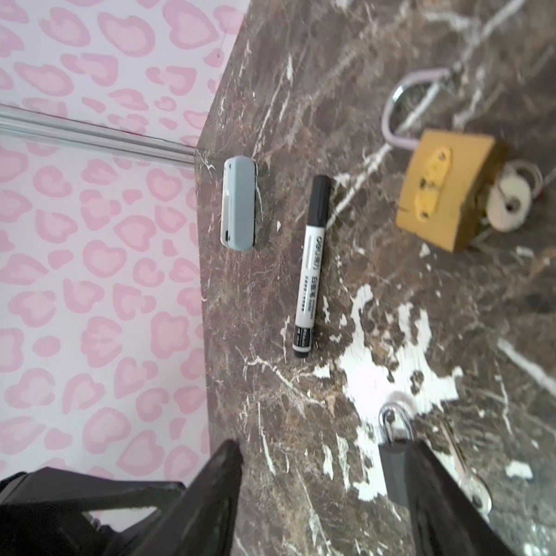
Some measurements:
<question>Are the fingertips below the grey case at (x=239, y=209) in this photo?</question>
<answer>Yes.</answer>
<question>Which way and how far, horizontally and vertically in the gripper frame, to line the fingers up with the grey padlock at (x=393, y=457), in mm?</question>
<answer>Go 44 millimetres to the right and 79 millimetres down.</answer>
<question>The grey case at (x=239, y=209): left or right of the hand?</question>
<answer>Looks like left.</answer>
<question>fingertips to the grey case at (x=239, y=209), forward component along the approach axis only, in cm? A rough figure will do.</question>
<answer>31 centimetres along the approach axis.</answer>
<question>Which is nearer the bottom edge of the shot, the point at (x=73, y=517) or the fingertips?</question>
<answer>The point at (x=73, y=517) is nearer the bottom of the shot than the fingertips.</answer>
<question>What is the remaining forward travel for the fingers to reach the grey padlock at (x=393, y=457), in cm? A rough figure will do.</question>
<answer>Close to 5 centimetres.</answer>
